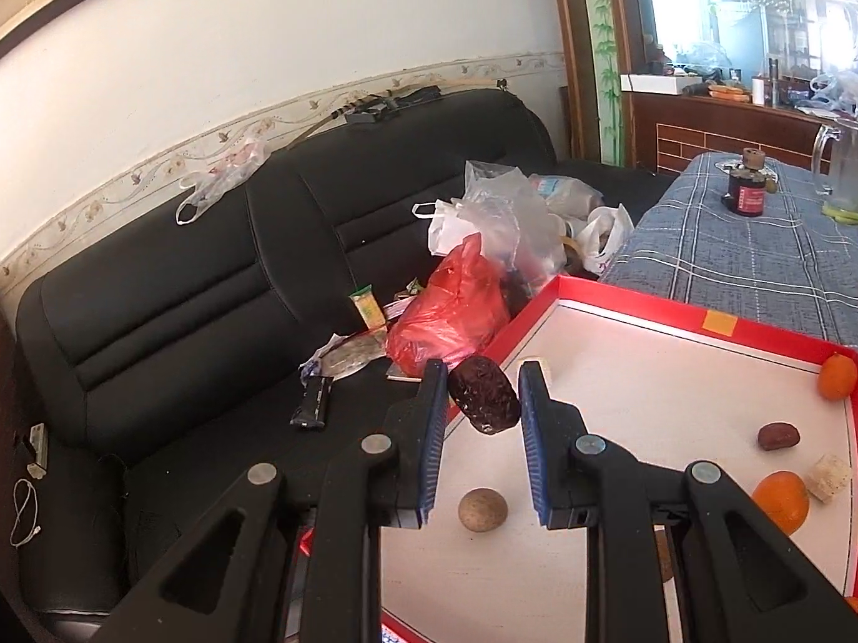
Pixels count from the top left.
If the robot picked up the dark wrinkled date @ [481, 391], it would carry it to the red-rimmed white tray @ [679, 382] by moving it to the right in the frame.
the depth move for the dark wrinkled date to reach the red-rimmed white tray @ [679, 382], relative to the camera, is farther
